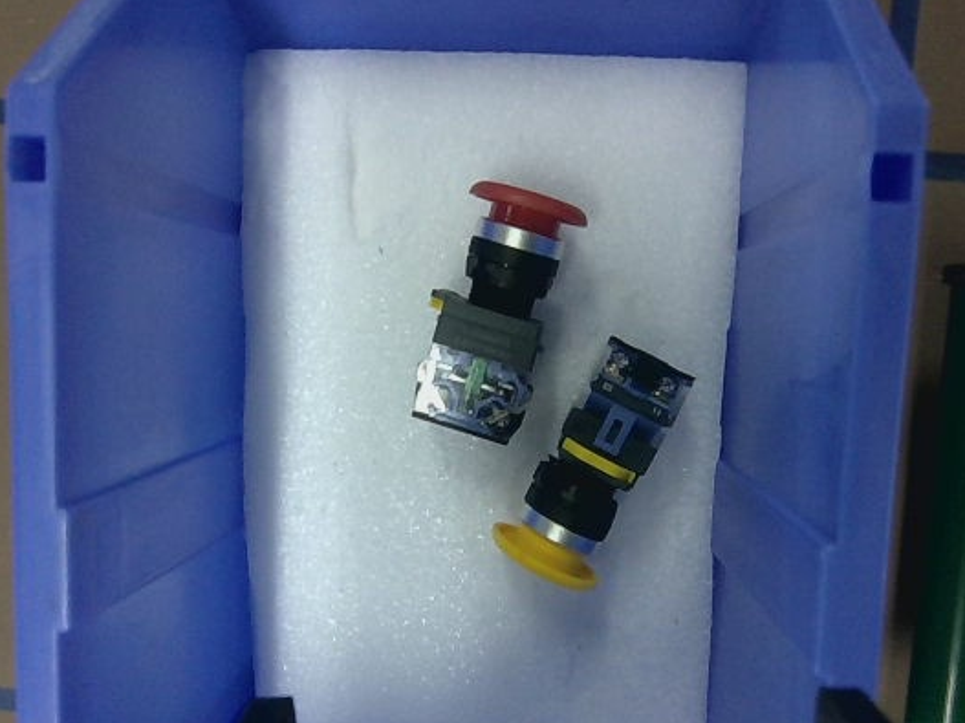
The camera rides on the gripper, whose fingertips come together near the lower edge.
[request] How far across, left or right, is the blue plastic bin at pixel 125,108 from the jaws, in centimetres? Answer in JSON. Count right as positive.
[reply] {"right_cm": -10.7}
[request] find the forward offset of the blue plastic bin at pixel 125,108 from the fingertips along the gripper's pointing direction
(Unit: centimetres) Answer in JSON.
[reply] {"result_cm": 7.7}
